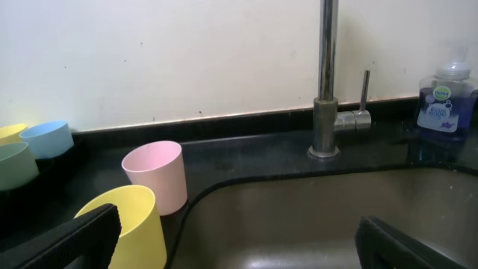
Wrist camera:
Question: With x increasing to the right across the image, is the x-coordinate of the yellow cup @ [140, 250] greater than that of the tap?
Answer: no

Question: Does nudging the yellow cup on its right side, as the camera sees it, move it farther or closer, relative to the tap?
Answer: farther

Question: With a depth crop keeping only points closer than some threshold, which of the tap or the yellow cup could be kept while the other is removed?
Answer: the yellow cup

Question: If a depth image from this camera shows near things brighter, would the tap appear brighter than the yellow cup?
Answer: no

